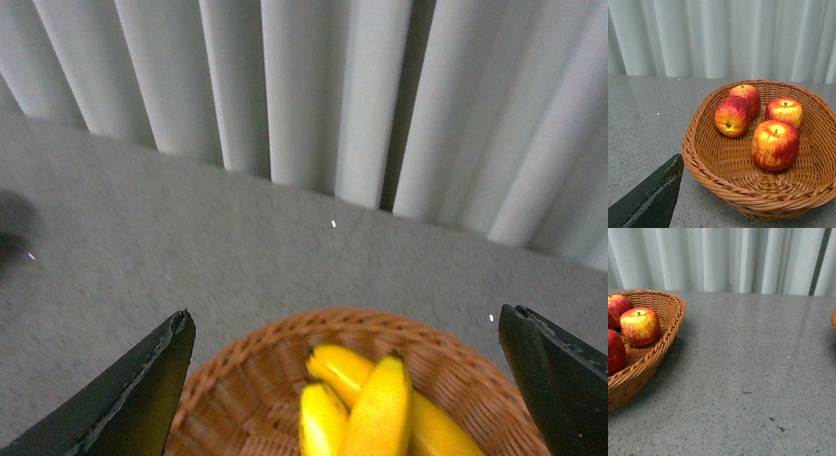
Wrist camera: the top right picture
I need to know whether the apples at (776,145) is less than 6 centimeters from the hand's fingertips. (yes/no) No.
